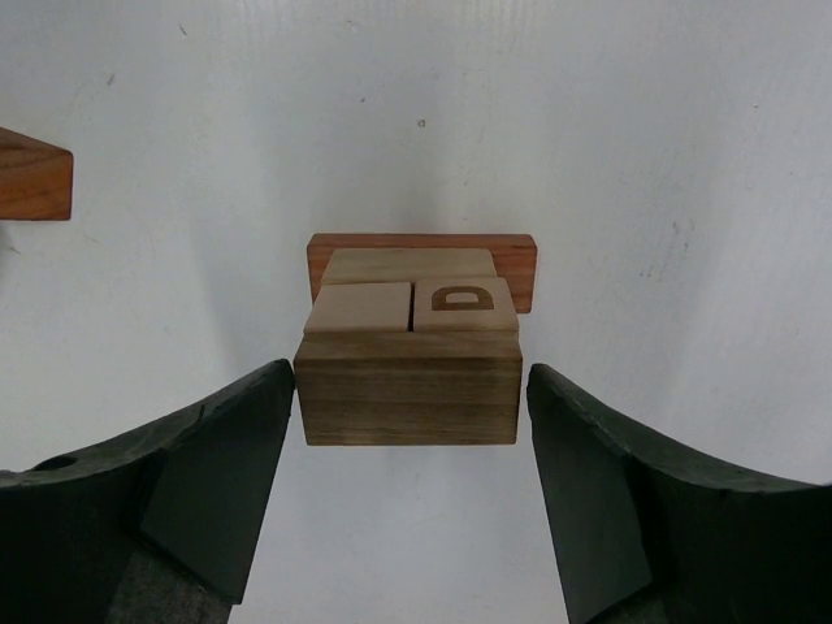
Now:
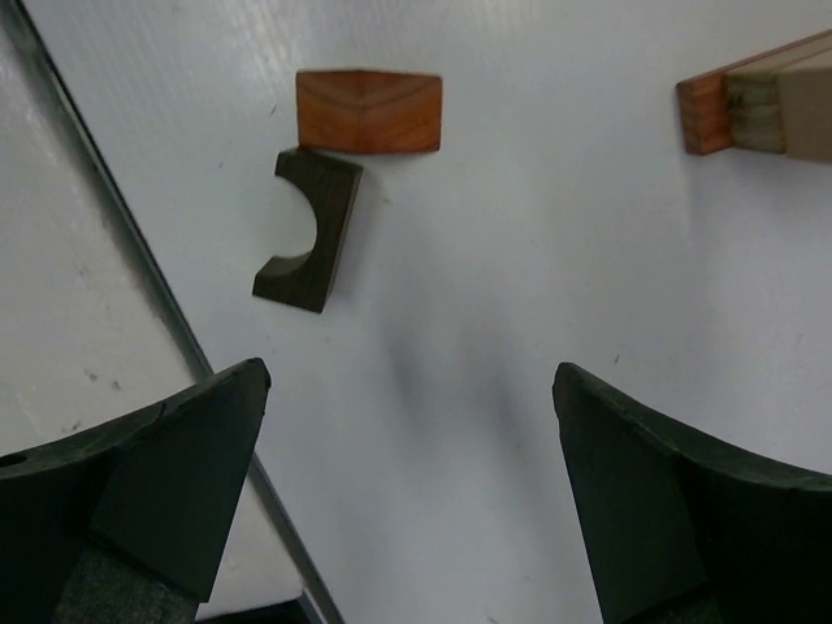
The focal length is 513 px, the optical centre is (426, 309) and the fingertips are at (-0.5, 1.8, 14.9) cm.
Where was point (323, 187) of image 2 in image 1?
out of view
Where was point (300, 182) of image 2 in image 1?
out of view
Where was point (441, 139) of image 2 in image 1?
[71, 210]
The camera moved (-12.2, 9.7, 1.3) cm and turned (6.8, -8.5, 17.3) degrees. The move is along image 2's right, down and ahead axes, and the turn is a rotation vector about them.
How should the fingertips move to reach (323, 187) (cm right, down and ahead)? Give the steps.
Match in image 1: out of view, so can't triangulate
Depth by eye ≈ 19.4 cm
Right of the camera = (x - centre x) · depth / focal length = (323 - 426) · 19.4 / 513 = -3.9 cm
Down from the camera = (y - centre y) · depth / focal length = (187 - 309) · 19.4 / 513 = -4.6 cm
From the fingertips = (right, down, depth) - fingertips = (-3.9, -4.6, 19.4) - (-0.5, 1.8, 14.9) = (-3.4, -6.4, 4.5) cm
Between the fingers? no
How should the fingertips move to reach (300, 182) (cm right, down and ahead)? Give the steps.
Match in image 1: out of view, so can't triangulate
Depth by eye ≈ 19.3 cm
Right of the camera = (x - centre x) · depth / focal length = (300 - 426) · 19.3 / 513 = -4.7 cm
Down from the camera = (y - centre y) · depth / focal length = (182 - 309) · 19.3 / 513 = -4.8 cm
From the fingertips = (right, down, depth) - fingertips = (-4.7, -4.8, 19.3) - (-0.5, 1.8, 14.9) = (-4.2, -6.6, 4.4) cm
Between the fingers? no
